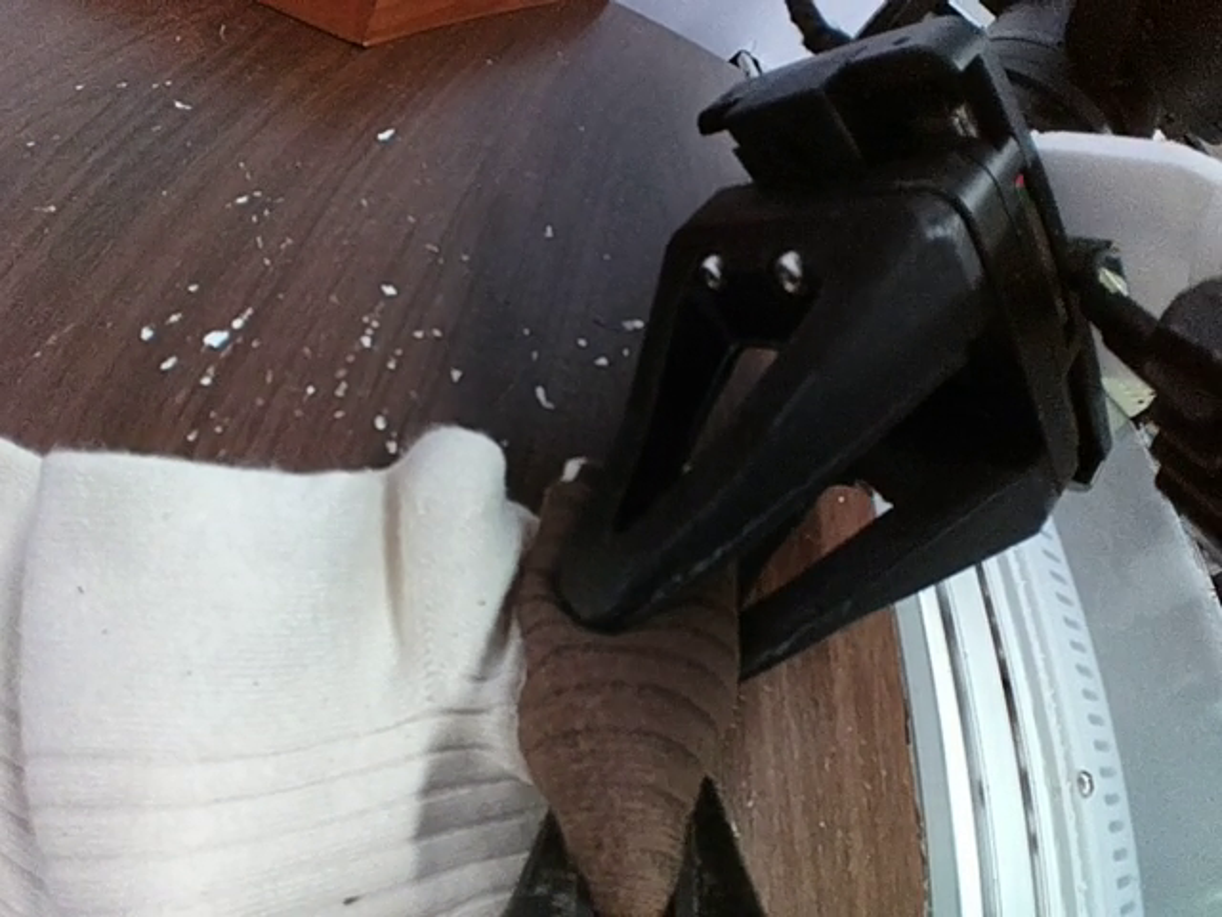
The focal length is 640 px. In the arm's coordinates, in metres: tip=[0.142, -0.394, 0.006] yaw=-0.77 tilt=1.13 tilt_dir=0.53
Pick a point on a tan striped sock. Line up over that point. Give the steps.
Tan striped sock: at (625, 715)
Where the gripper would land: (634, 804)
Error right in the picture: about -0.012 m
Error up in the picture: about 0.009 m
Picture right, in the arm's axes = (cos(yaw), sin(yaw)) = (cos(-0.77), sin(-0.77)) = (0.718, -0.696)
Picture up, in the arm's axes = (-sin(yaw), cos(yaw)) = (0.696, 0.718)
Move = error right * picture right + error up * picture up = -0.012 * (0.718, -0.696) + 0.009 * (0.696, 0.718) = (-0.002, 0.015) m
Target = tip + move = (0.142, -0.394) + (-0.002, 0.015) = (0.140, -0.379) m
Length of the move = sqrt((-0.002)^2 + 0.015^2) = 0.015 m
Already lined up (within 0.02 m)? 0.015 < 0.02, so yes
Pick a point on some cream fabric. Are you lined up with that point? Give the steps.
Cream fabric: at (260, 667)
Where the gripper would land: (634, 804)
Error right in the picture: about -0.060 m
Error up in the picture: about 0.013 m
Picture right, in the arm's axes = (cos(yaw), sin(yaw)) = (cos(-0.77), sin(-0.77)) = (0.718, -0.696)
Picture up, in the arm's axes = (-sin(yaw), cos(yaw)) = (0.696, 0.718)
Move = error right * picture right + error up * picture up = -0.060 * (0.718, -0.696) + 0.013 * (0.696, 0.718) = (-0.034, 0.051) m
Target = tip + move = (0.142, -0.394) + (-0.034, 0.051) = (0.108, -0.343) m
Length of the move = sqrt((-0.034)^2 + 0.051^2) = 0.061 m
Lined up (within 0.02 m)? 0.061 >= 0.02, so no
